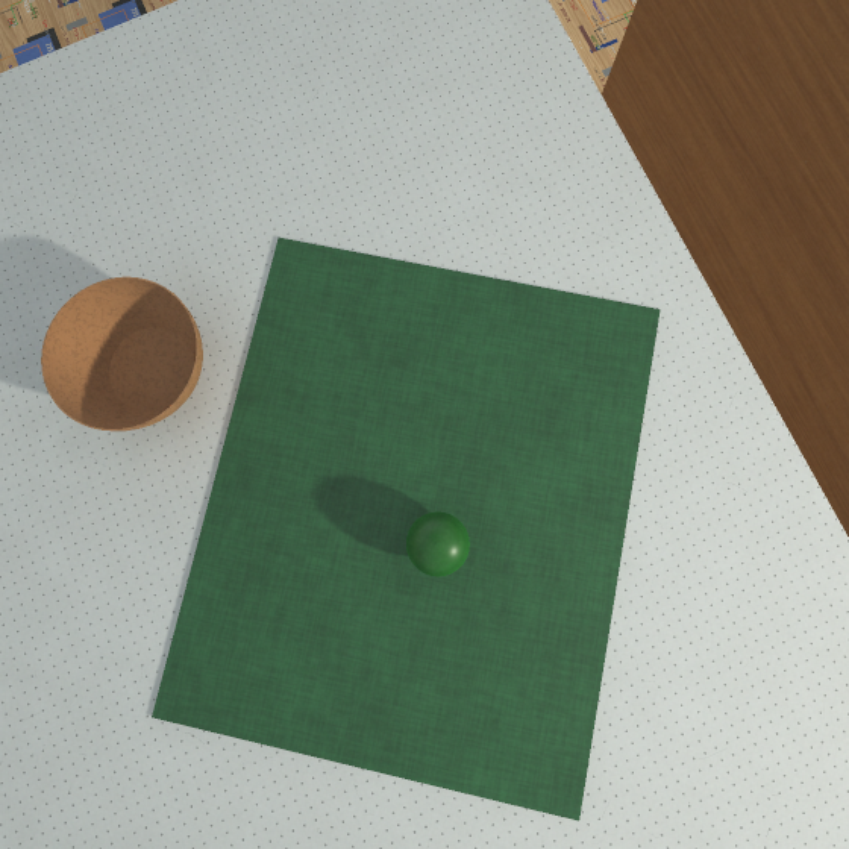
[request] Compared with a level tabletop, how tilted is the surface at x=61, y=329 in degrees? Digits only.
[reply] 78
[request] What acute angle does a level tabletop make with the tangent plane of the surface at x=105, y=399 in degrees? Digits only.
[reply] 55
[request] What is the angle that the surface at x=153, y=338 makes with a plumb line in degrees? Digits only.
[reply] 90
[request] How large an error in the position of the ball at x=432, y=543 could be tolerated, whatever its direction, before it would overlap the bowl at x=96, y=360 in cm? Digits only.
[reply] 17.6
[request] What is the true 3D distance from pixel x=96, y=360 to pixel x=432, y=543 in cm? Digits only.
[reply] 28.3
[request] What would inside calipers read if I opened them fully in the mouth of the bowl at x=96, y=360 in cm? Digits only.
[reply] 10.5
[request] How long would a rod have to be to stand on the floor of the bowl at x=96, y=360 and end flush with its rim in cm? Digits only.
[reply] 4.4
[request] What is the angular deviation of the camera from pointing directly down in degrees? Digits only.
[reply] 9
